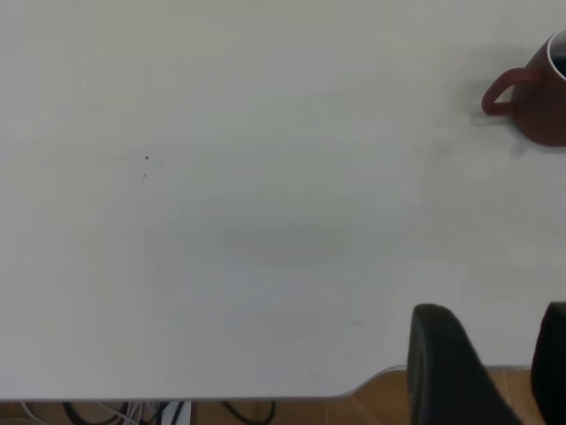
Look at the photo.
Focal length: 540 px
**How far off is the surface at (148, 58) from whoever took this picture? In centimetres, please.**
62.2 centimeters

**How far is the surface at (306, 65) beyond the surface at (254, 313) as seen from the camera? In centimetres, please.**
12.3 centimeters

**Tell me the distance from the camera to the surface at (515, 120). In centimetres, please.**
56.9 centimeters

**I'd like to know the distance between the surface at (148, 58) and the surface at (515, 120). In centimetres, please.**
40.7 centimeters

